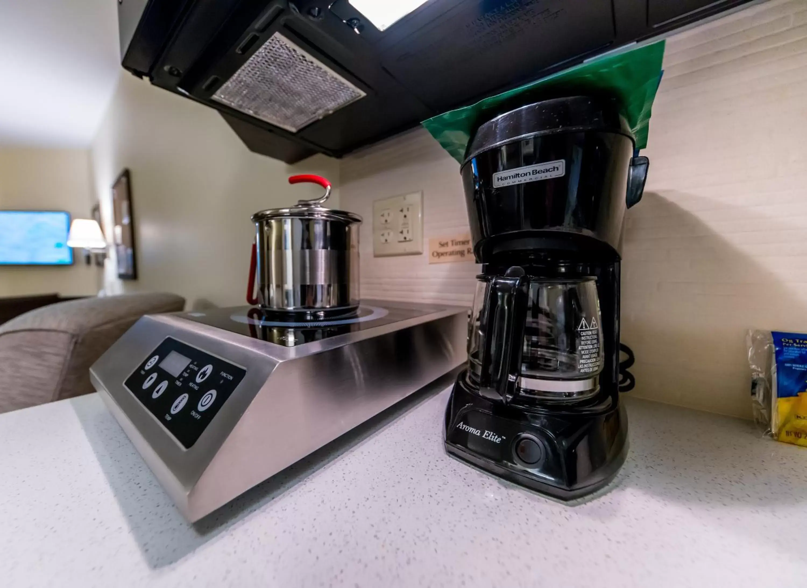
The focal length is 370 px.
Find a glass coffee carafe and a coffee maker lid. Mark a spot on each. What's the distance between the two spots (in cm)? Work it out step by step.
Glass coffee carafe: at (536, 338), depth ≈ 31.6 cm
Coffee maker lid: at (548, 122), depth ≈ 27.3 cm
Gap across the image ≈ 16.3 cm
Depth gap = 31.6 − 27.3 = 4.3 cm
Distance = √(gap across the image² + depth gap²) = √(16.3² + 4.3²) = 16.9 cm
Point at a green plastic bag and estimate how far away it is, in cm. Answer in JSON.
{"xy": [577, 79], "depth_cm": 27.1}
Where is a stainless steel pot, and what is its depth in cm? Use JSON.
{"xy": [305, 256], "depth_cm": 45.2}
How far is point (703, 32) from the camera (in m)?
0.385
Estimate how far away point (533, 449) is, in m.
0.280
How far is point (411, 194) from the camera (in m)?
0.641
